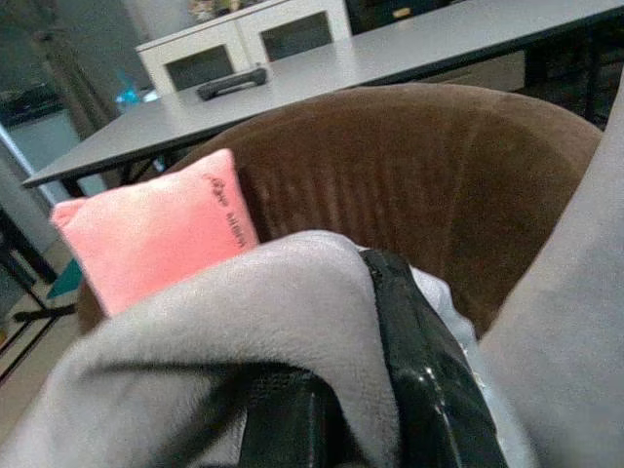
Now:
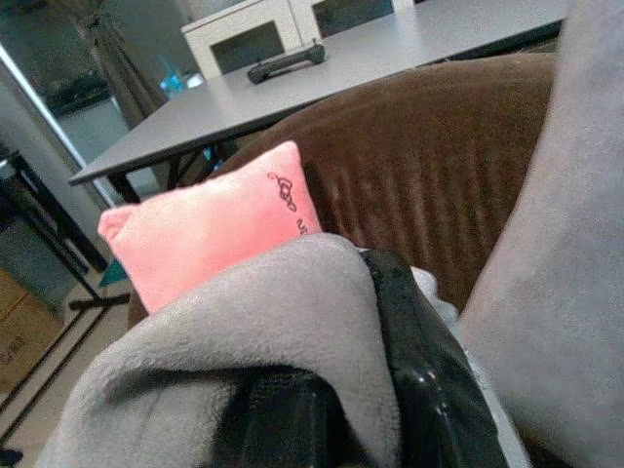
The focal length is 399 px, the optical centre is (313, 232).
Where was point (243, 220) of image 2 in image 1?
[180, 212]
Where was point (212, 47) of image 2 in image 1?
[166, 66]
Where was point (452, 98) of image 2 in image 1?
[359, 117]
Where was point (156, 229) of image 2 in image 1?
[103, 218]
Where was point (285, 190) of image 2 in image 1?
[217, 188]
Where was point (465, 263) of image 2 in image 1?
hidden
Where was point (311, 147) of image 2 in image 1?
[245, 155]
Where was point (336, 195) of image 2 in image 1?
[266, 195]
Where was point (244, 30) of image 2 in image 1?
[196, 52]
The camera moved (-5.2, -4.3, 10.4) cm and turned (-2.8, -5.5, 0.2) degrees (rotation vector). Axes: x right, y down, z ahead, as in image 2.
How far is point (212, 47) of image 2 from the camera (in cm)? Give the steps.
Same point in image 1: (166, 66)
Lens distortion: small
Without the rotation = (166, 66) rotated by (2.8, 5.5, -0.2) degrees = (205, 49)
Disparity in x = 205 − 212 = -7 px, too small to triangulate
Depth by eye ≈ 127.1 cm
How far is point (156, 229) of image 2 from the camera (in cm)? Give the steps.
Same point in image 1: (103, 218)
Lens distortion: small
Without the rotation = (103, 218) rotated by (2.8, 5.5, -0.2) degrees = (149, 200)
Disparity in y = 200 − 229 = -29 px
Pixels from centre = 200 − 232 = -32 px
Depth = (focal length × move down − pixels from centre × move ahead) / disparity = (399 × (-4.3) − (-32) × 10.4) / (-29) = (-1715.7 − (-332.8)) / (-29) = -1382.9 / (-29) = 47.7 cm
